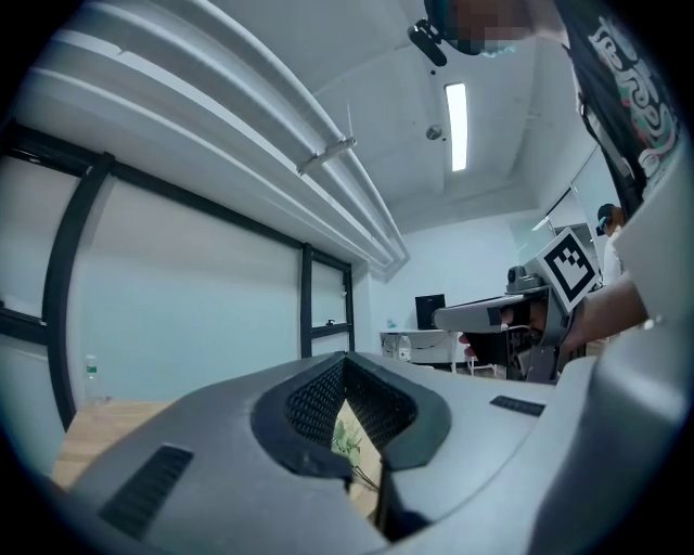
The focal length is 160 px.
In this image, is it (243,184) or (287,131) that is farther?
(243,184)

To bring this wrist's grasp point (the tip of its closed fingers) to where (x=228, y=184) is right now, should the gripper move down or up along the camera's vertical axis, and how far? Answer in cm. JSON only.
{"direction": "up", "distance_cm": 57.7}

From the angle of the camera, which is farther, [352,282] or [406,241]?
[406,241]

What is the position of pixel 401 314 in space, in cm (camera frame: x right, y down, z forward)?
(105.3, 75.0, 292.3)

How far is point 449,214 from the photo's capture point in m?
2.805

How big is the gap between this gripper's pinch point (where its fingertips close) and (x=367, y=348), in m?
2.199

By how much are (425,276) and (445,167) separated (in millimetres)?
2074

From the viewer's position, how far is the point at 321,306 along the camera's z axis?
5.994 feet

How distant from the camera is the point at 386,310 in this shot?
2957 millimetres

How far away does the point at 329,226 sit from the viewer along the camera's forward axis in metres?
1.584

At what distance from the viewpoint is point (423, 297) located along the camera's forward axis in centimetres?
229.5

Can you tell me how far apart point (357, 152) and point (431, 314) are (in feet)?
8.799

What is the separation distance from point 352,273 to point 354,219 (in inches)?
33.75

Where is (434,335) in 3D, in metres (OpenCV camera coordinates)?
(1.444, 0.988, 2.383)

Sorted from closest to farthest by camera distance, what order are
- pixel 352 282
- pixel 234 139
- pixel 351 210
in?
pixel 234 139 → pixel 351 210 → pixel 352 282

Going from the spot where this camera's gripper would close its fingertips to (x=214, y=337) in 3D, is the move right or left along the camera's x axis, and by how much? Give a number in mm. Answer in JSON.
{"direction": "left", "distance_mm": 828}

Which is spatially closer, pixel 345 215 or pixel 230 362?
pixel 230 362

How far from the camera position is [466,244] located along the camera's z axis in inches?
100.80

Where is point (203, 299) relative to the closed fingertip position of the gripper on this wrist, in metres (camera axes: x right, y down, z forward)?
(-0.876, 0.099, 0.701)

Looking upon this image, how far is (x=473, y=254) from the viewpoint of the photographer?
2.472 meters

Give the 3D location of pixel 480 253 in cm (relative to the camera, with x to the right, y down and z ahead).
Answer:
(239.6, -38.7, 240.3)

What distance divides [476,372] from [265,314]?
2.922 m

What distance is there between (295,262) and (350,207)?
750 mm

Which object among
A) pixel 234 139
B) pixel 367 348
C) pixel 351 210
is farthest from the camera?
pixel 367 348

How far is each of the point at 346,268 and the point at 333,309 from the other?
0.616 metres

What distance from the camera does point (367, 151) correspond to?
2139 mm

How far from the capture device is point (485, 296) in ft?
7.383
